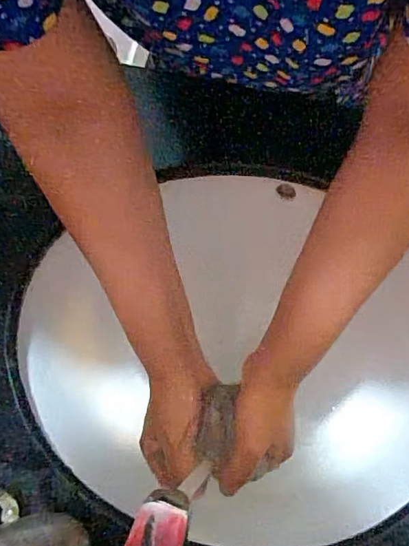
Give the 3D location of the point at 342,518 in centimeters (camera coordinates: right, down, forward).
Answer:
(14.8, 26.3, 43.1)

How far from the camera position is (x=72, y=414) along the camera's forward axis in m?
0.50

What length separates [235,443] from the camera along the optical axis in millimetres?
361

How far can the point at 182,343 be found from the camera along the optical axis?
0.40m

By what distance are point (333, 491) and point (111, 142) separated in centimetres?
39.7

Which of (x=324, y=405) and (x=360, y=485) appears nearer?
(x=360, y=485)

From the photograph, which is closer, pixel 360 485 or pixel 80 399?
pixel 360 485

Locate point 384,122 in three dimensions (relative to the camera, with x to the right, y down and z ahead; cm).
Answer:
(12.5, -9.7, 30.4)

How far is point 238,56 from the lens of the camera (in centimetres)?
33.3

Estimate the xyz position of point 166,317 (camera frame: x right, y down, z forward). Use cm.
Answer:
(-2.6, 4.3, 38.8)

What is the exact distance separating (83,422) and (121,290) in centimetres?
20.1

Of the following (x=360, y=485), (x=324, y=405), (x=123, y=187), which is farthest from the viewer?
(x=324, y=405)

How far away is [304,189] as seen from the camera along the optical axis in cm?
47.4

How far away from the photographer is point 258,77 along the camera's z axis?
1.156 feet

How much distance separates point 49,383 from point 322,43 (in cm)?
40.0

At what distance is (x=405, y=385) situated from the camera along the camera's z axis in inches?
17.22

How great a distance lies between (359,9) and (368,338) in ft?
1.10

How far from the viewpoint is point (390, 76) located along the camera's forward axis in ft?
0.96

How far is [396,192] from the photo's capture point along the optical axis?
30.6 centimetres

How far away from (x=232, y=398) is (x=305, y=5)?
0.924ft

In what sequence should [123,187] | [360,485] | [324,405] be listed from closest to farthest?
[123,187] < [360,485] < [324,405]

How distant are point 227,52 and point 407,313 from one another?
0.978 feet
